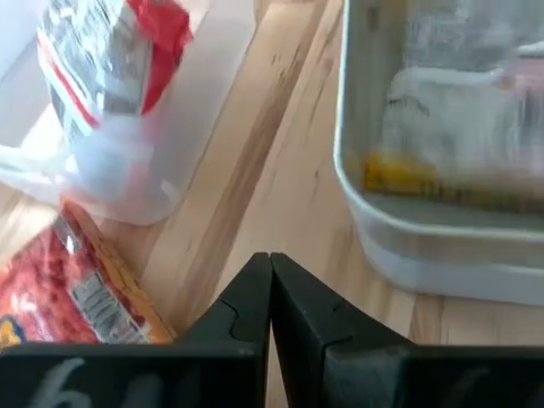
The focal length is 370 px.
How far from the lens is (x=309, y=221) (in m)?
0.188

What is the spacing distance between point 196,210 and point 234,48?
131 millimetres

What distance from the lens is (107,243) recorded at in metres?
0.181

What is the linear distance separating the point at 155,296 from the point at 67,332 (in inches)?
1.99

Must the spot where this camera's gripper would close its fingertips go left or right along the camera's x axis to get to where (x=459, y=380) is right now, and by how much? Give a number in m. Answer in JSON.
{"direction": "right", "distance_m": 0.018}

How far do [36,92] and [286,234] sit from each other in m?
0.259

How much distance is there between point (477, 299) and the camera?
6.14 inches

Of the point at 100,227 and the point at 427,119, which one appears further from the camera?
the point at 100,227

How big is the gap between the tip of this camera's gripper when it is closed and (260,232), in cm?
8.2

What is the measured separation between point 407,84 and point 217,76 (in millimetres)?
134

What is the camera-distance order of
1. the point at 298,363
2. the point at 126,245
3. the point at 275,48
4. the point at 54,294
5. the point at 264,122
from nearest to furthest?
the point at 298,363
the point at 54,294
the point at 126,245
the point at 264,122
the point at 275,48

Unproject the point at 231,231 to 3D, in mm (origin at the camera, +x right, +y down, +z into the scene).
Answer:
(-22, 15, 195)

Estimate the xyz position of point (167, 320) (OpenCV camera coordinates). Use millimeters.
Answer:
(-53, 58, 179)

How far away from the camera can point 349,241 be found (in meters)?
0.179

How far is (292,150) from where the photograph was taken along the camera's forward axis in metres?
0.211

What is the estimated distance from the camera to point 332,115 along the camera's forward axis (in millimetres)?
217

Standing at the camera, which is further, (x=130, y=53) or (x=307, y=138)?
(x=307, y=138)

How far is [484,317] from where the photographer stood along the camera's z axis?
15.3 centimetres

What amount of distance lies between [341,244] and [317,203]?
0.083 feet

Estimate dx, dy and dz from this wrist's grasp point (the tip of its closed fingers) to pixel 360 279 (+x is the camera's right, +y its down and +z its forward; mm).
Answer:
(40, 14, 60)

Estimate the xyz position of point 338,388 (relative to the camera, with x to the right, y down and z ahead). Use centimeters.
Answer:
(1.0, 2.8, 5.6)

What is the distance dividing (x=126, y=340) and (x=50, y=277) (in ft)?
0.163

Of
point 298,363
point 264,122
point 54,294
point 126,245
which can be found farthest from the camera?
point 264,122

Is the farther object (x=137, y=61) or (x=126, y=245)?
(x=126, y=245)

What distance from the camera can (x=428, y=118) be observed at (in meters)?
0.164

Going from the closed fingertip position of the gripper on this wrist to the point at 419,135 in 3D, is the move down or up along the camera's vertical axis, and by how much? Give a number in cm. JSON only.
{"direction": "up", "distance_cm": 4.9}

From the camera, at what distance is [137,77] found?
158 mm
